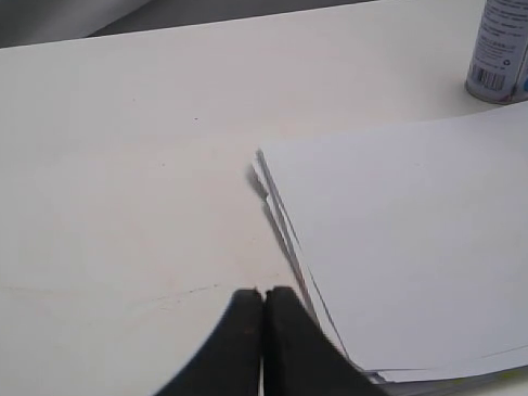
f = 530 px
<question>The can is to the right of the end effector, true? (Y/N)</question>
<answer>Y</answer>
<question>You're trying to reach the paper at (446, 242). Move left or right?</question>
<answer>right</answer>
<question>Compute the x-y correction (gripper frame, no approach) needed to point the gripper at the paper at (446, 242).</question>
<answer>right: 11.8 cm and down: 7.1 cm</answer>
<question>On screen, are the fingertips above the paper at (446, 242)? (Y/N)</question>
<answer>N</answer>
